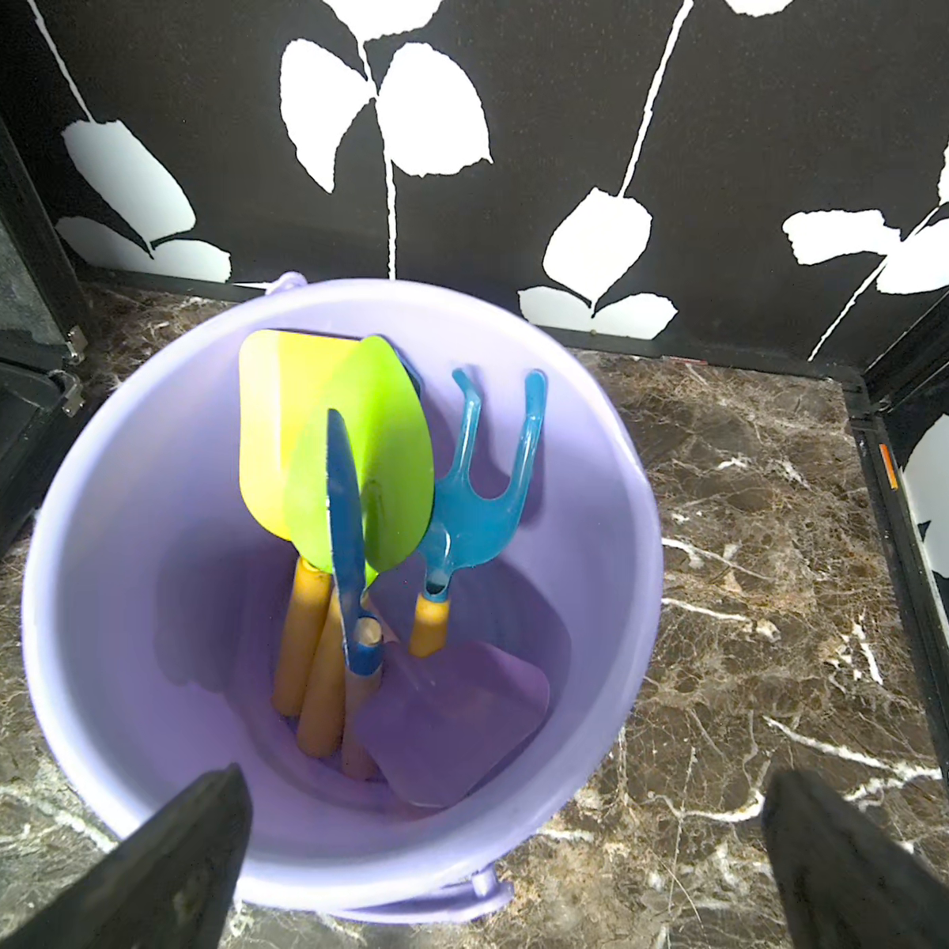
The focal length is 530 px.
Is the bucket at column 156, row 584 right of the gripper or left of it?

Left

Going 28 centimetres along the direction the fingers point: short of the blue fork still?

No

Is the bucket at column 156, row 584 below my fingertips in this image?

No

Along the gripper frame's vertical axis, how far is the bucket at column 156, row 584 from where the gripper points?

Down: 3.7 centimetres

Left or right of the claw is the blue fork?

Left

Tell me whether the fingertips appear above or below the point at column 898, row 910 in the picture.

Above

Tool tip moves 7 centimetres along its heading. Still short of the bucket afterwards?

Yes

